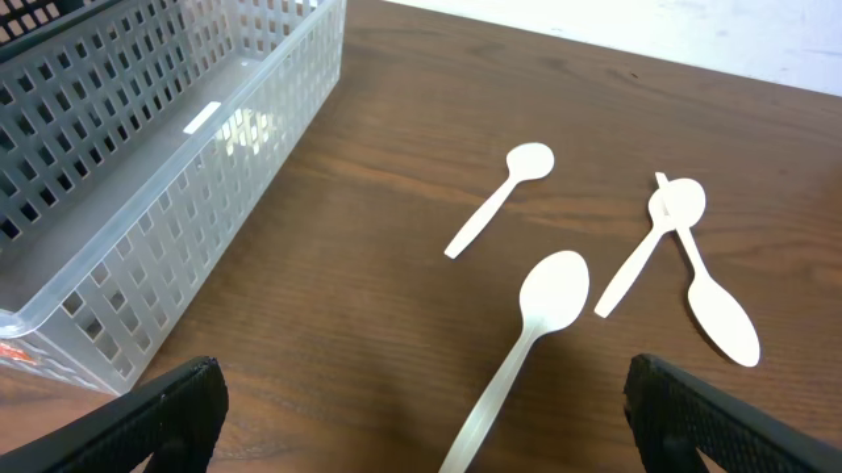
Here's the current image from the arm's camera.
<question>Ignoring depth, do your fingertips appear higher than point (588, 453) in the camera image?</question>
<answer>yes</answer>
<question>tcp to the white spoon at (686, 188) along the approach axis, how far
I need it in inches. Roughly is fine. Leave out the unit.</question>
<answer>11</answer>
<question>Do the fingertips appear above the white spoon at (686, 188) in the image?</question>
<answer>no</answer>
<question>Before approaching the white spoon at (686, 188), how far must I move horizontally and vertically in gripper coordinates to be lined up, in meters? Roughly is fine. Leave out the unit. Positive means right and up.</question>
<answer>(0.22, -0.04)</answer>
